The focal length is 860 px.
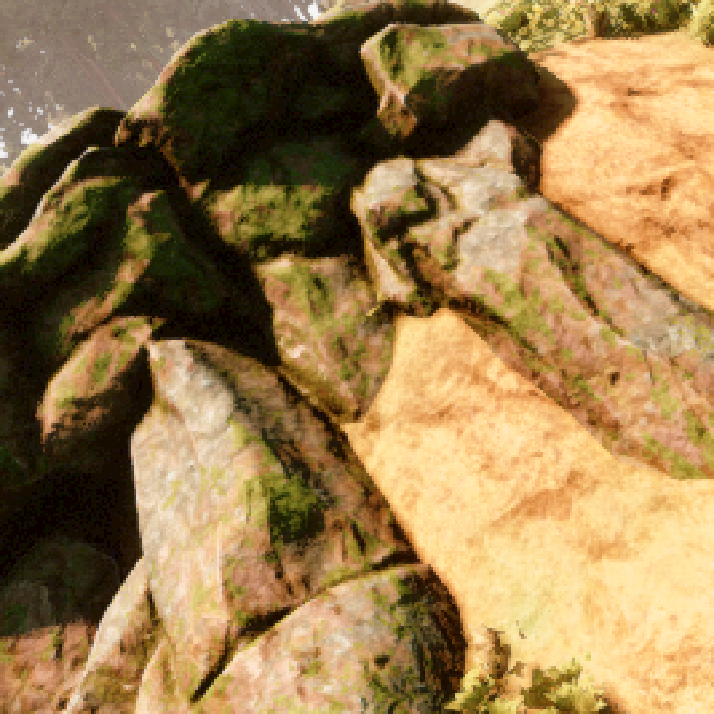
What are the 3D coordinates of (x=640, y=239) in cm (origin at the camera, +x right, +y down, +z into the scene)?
(249, -105, 729)

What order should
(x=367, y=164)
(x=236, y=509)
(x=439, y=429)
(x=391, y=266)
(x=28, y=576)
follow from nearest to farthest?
(x=236, y=509)
(x=439, y=429)
(x=391, y=266)
(x=367, y=164)
(x=28, y=576)

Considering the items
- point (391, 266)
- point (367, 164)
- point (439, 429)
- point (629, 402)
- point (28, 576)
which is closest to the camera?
point (629, 402)

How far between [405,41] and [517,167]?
6.09ft

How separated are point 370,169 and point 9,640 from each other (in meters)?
5.51

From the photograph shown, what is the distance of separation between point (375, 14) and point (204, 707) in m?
6.57

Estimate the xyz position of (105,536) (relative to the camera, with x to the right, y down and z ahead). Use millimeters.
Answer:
(-2462, 1638, 9404)

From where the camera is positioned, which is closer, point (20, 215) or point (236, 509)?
point (236, 509)

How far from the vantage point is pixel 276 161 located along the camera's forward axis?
8506mm

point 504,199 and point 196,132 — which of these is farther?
point 196,132

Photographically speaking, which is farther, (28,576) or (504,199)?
(28,576)

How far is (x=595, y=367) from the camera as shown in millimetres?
6635

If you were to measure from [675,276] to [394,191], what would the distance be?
255cm

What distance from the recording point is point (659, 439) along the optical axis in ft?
20.8

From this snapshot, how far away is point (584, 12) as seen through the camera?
1087cm

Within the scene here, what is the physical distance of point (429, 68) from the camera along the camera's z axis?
8184 mm

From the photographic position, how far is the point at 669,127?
26.2ft

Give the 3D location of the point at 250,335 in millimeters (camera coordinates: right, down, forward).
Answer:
(-1027, -292, 8705)

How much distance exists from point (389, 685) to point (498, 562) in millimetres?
1344

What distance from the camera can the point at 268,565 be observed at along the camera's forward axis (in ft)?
21.9

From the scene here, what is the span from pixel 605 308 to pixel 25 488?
5608 mm

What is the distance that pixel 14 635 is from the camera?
9.03 m

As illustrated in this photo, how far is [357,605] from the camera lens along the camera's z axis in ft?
20.8
